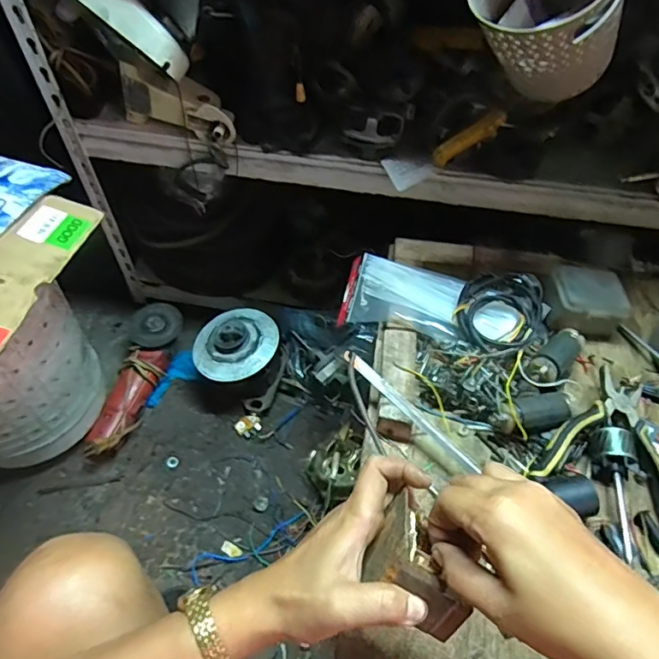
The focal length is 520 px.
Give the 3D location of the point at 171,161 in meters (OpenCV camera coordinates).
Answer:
(-0.253, -0.269, 0.829)

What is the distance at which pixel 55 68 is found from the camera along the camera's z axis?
2.277 feet

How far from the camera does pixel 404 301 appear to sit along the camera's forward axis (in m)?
0.652

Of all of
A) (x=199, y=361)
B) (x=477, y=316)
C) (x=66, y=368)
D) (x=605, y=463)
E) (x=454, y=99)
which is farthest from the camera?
(x=199, y=361)

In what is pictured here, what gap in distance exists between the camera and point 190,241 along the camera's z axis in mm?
983

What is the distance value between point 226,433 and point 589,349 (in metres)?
0.604

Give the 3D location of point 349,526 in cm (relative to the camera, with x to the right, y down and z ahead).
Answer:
(1.3, 12.7, 33.3)

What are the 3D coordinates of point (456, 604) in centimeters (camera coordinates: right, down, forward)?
(7.5, 16.3, 30.6)

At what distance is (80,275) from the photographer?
44.45 inches

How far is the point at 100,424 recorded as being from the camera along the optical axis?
2.939 ft

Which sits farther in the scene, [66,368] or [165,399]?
[165,399]

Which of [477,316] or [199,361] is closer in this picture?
[477,316]

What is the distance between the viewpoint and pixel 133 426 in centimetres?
91.3

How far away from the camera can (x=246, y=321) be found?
925 millimetres

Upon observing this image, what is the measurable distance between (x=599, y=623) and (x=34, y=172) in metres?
0.713

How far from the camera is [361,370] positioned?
0.592 metres

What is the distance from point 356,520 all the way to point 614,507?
34.1cm

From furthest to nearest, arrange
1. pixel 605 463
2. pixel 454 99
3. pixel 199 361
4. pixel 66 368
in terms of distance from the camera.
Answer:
pixel 199 361 > pixel 66 368 > pixel 454 99 > pixel 605 463

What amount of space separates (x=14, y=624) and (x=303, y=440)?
0.636 metres

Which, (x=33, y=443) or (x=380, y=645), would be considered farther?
(x=33, y=443)

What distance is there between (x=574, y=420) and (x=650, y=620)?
341 millimetres

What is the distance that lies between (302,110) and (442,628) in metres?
0.659

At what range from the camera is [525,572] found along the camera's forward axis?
0.824 feet
